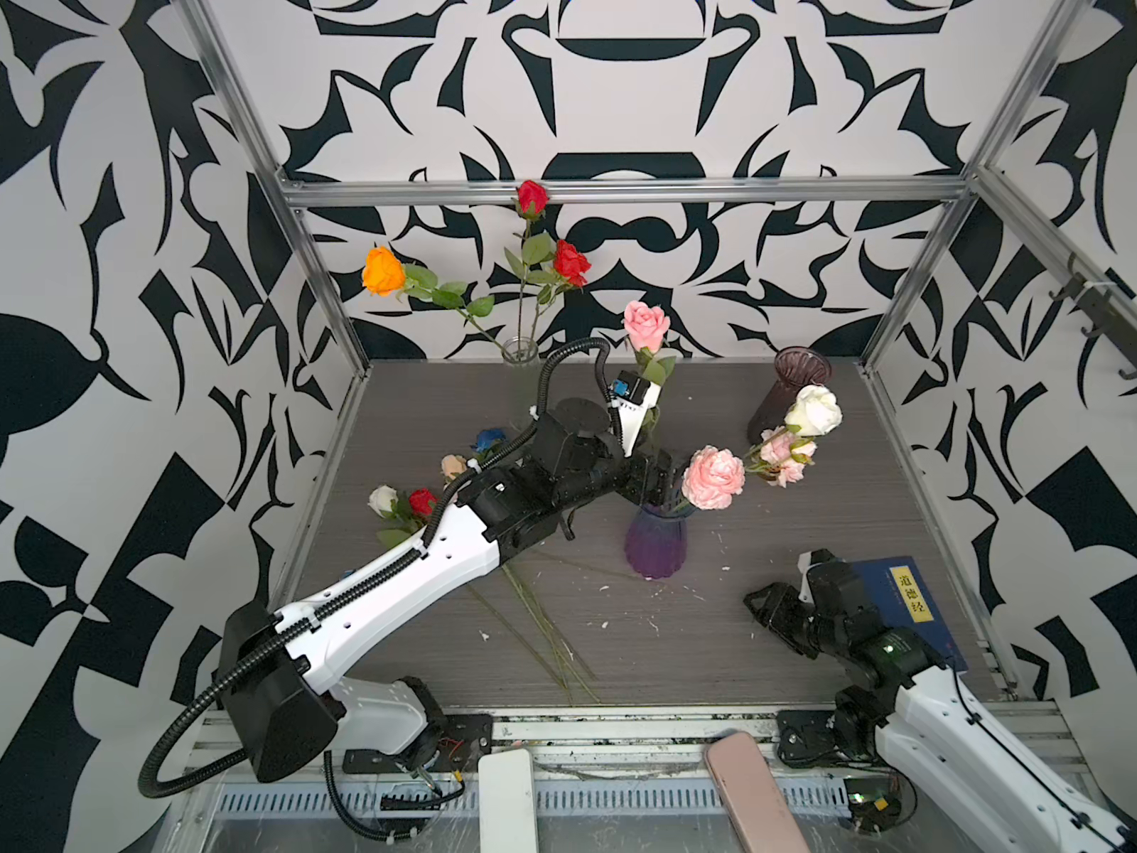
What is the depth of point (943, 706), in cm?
54.5
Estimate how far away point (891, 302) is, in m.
1.169
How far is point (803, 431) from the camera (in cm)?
60.5
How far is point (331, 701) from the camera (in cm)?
47.0
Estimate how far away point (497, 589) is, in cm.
90.9
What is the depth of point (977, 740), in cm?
51.5
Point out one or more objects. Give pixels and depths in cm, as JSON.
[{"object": "large red artificial rose", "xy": [571, 265], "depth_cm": 93.1}, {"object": "orange artificial rose", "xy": [384, 271], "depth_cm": 77.3}, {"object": "small red artificial rose", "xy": [532, 200], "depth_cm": 89.5}, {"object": "white phone-like device", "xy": [507, 812], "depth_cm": 66.1}, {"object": "pink phone-like device", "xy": [762, 820], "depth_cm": 67.7}, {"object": "dark maroon glass vase", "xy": [798, 368], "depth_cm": 98.7}]
